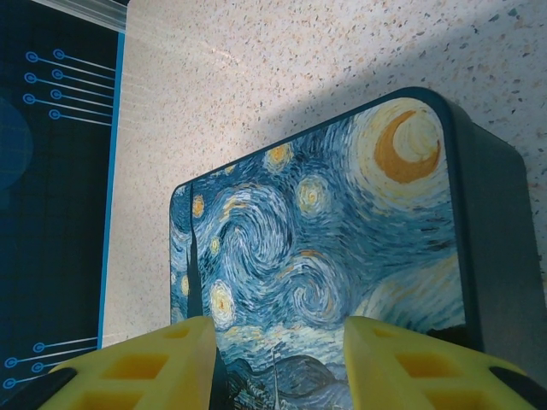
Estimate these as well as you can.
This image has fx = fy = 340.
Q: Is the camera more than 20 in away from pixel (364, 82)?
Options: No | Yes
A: No
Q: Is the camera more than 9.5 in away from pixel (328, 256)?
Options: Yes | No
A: No
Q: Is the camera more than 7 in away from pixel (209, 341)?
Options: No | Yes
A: No
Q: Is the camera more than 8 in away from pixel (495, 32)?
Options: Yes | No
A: No
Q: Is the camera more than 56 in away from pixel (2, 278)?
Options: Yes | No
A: No
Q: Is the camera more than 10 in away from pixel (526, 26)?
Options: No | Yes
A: No
